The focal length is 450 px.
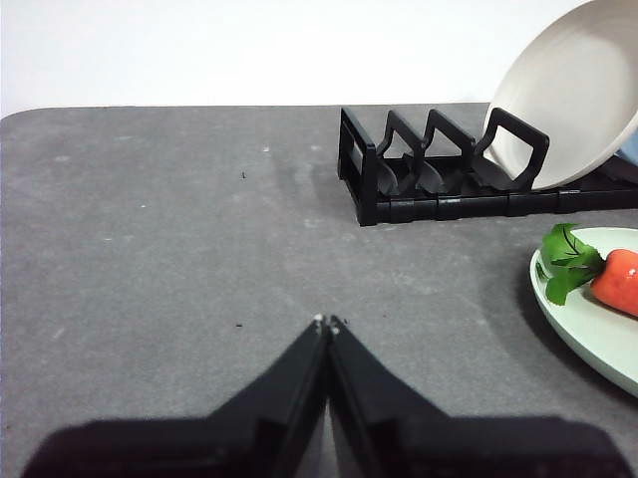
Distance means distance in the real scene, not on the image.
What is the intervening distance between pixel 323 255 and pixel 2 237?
10.70 inches

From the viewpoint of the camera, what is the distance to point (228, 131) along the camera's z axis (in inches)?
24.58

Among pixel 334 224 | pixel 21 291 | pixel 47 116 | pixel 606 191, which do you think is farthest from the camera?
pixel 47 116

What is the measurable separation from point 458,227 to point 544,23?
0.538 metres

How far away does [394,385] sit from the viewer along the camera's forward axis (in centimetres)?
8.9

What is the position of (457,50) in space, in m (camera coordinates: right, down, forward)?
(0.217, -0.316, 0.757)

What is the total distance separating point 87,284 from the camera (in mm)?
336

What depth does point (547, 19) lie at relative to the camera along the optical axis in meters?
0.753

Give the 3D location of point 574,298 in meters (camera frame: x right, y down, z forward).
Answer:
(0.183, 0.043, 0.336)

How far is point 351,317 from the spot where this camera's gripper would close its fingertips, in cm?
18.6

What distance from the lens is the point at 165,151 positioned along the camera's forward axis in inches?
21.90

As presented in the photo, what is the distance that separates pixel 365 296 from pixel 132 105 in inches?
22.22

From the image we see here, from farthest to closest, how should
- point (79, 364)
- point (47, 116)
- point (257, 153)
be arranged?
point (47, 116) → point (257, 153) → point (79, 364)

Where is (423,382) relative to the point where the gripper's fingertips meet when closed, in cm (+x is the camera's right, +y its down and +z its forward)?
(5.8, 5.9, 13.7)

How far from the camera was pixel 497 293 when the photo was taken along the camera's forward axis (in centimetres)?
34.4

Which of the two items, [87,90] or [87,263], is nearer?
[87,263]

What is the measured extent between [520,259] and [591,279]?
0.179 feet

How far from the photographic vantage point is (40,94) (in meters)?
0.683

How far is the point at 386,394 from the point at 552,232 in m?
0.314

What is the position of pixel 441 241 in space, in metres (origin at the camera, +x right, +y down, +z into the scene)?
(0.102, 0.002, 0.404)

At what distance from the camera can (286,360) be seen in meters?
0.101

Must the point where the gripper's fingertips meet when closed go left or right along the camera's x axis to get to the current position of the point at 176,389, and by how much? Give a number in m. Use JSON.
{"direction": "left", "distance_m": 0.085}

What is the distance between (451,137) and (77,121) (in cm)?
51.1

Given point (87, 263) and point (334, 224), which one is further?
point (334, 224)

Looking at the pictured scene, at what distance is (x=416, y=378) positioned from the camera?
273 mm

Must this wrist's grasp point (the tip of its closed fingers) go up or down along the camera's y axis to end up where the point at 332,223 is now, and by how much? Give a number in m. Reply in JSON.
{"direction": "up", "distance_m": 0.042}

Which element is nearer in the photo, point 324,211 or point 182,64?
point 324,211
